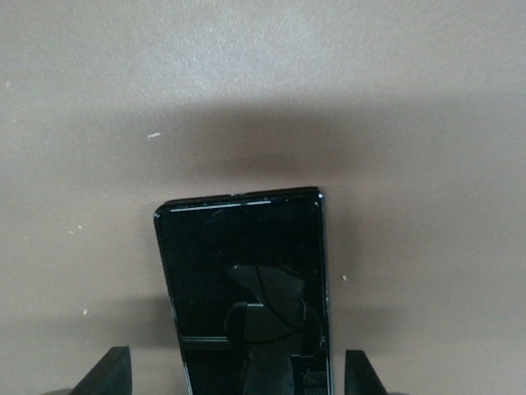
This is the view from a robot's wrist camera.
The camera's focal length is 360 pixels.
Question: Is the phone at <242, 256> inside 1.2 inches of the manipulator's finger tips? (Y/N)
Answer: N

